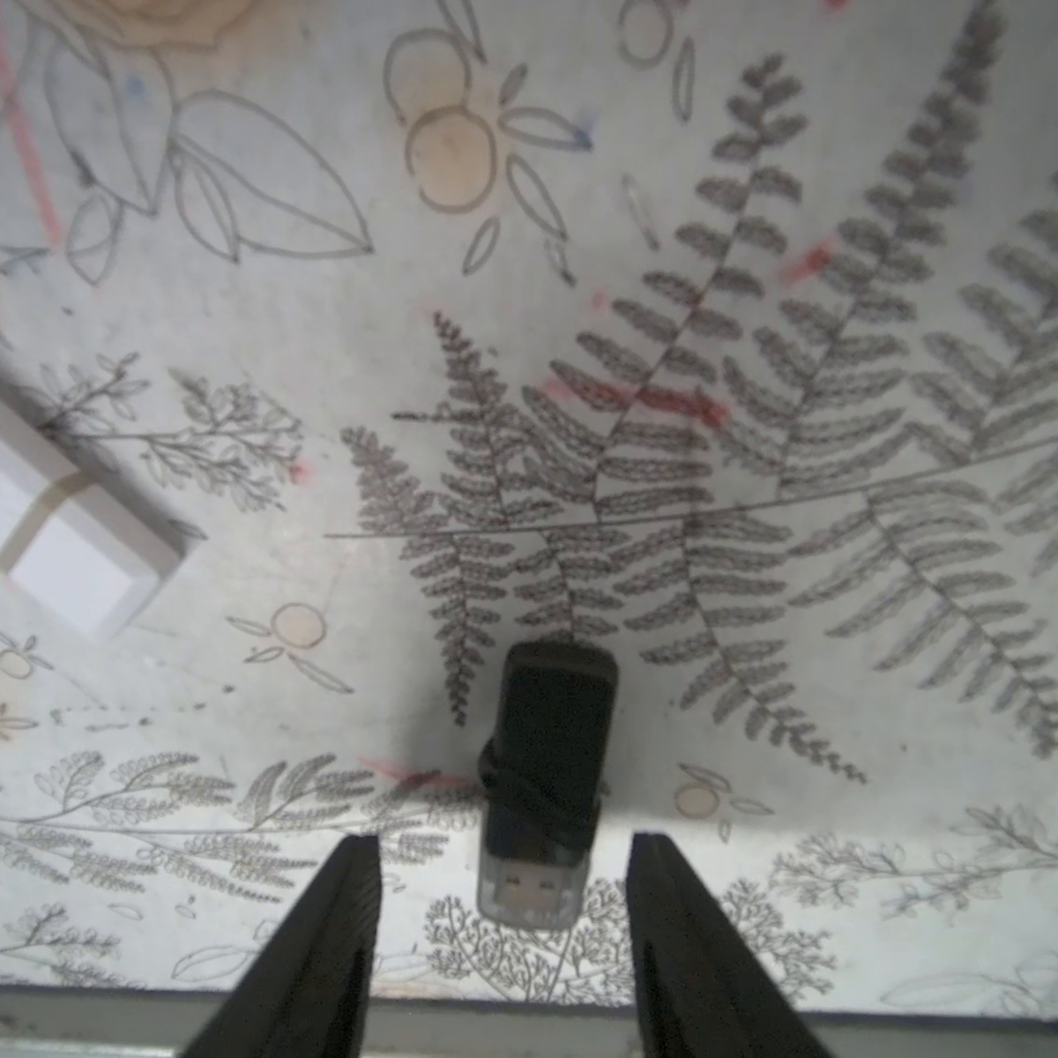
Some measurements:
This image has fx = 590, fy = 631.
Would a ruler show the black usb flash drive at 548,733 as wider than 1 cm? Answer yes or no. Yes
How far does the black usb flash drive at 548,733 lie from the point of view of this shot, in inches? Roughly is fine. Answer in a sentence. The camera is separated from the black usb flash drive at 548,733 by 4 in.
